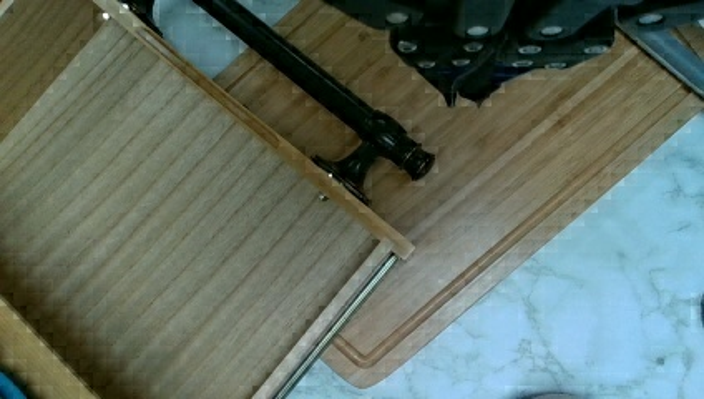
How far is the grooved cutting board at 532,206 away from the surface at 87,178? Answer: around 38.8 centimetres
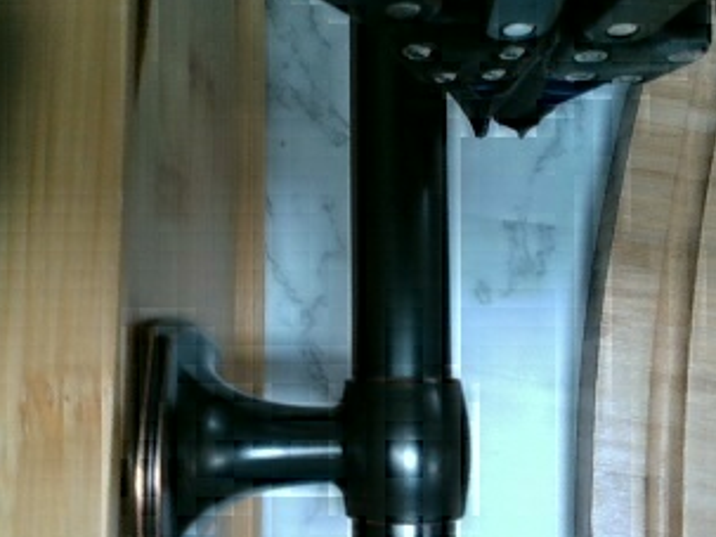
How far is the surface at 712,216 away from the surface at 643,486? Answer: around 7.8 centimetres
